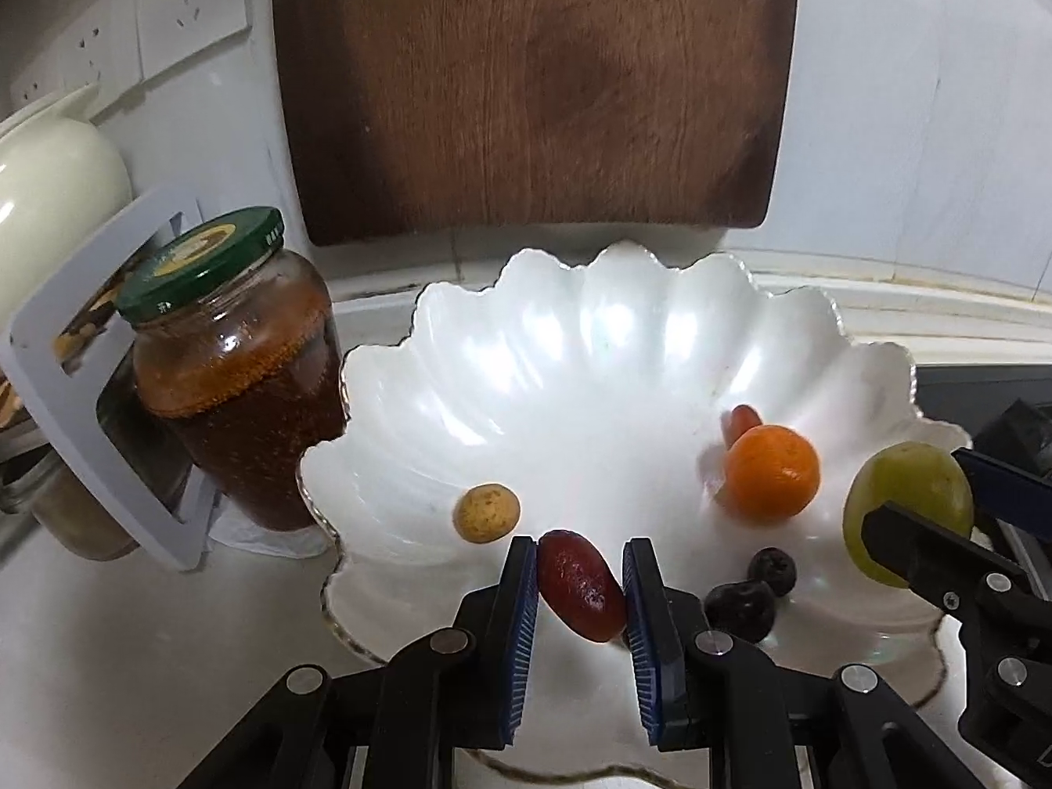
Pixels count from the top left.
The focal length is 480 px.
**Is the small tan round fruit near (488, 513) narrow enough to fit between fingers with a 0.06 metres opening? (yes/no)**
Yes

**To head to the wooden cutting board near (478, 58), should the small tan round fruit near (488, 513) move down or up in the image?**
Up

